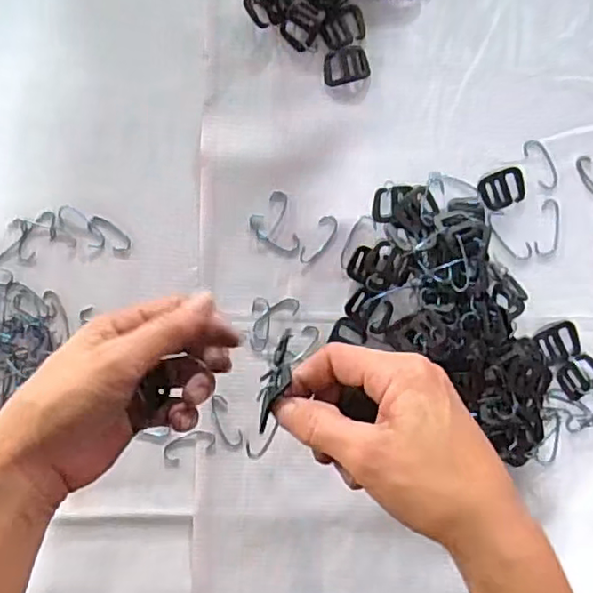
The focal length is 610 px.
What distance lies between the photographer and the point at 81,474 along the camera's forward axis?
281mm

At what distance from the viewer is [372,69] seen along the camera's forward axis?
437 mm

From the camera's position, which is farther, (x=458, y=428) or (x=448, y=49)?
(x=448, y=49)

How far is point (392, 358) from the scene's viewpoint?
27.0 cm

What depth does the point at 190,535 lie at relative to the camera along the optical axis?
16.82 inches

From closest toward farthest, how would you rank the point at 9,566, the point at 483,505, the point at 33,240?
1. the point at 483,505
2. the point at 9,566
3. the point at 33,240

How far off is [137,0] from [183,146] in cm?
10.9

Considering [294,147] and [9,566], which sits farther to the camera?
[294,147]

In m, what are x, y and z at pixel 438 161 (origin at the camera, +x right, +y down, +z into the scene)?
(0.101, -0.096, 0.434)

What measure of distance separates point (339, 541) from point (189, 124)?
315mm

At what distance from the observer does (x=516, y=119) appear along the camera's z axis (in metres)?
0.43

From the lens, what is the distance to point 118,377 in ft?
0.89

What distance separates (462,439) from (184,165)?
28.3 centimetres

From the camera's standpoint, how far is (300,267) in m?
0.43

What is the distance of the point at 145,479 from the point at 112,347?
190 millimetres

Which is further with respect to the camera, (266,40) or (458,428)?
(266,40)

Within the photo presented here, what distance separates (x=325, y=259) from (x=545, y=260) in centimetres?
15.8

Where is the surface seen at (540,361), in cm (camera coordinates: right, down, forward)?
(17.2, 4.6, 42.8)

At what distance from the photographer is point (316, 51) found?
1.431ft

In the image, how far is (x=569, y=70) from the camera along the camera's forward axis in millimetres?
435

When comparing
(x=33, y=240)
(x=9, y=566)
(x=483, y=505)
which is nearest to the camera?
(x=483, y=505)

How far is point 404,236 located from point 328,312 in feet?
0.25

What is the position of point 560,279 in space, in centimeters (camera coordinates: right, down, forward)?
(19.0, -1.2, 43.5)
